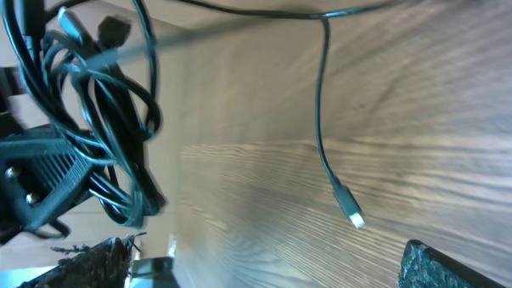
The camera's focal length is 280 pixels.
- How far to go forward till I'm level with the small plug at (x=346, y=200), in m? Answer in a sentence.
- It's 0.162 metres.
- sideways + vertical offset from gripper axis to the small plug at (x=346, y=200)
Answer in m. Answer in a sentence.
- Go 0.077 metres right and 0.089 metres down.
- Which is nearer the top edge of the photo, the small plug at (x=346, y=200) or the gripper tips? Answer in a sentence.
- The small plug at (x=346, y=200) is closer to the top edge than the gripper tips.
